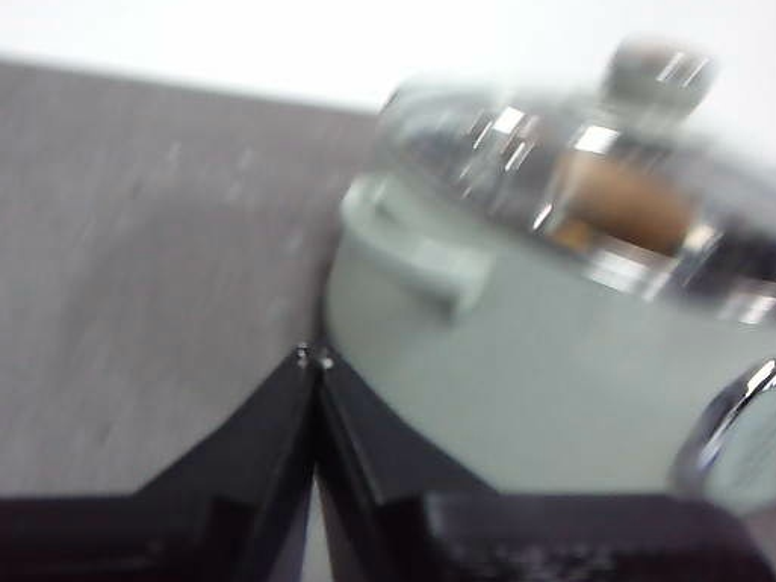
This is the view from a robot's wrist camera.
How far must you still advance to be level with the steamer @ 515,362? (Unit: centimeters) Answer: Roughly 12 centimeters
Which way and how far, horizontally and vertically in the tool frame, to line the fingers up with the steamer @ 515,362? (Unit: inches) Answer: Right: 3 inches; down: 3 inches
